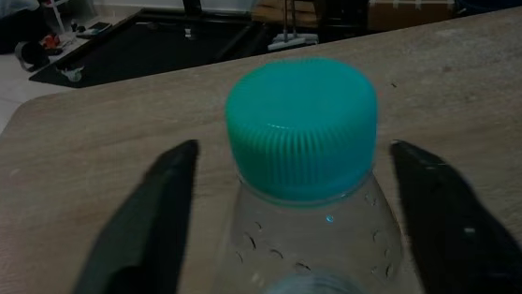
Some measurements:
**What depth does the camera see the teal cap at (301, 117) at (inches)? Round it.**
3

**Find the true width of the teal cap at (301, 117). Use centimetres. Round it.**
3

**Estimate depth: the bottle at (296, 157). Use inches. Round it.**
3

